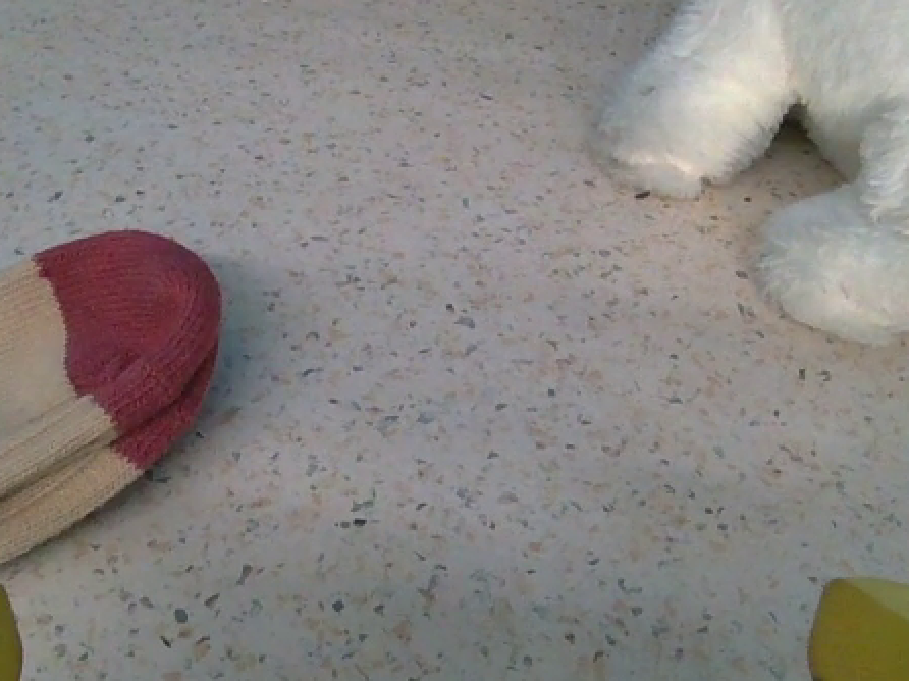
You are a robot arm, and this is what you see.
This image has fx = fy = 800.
**Question:** After spinning the image a full circle, would the grey-white plush dog lie left or right of centre?
**Answer:** right

**Question:** In the unaltered camera image, is the grey-white plush dog to the right or left of the gripper?
**Answer:** right

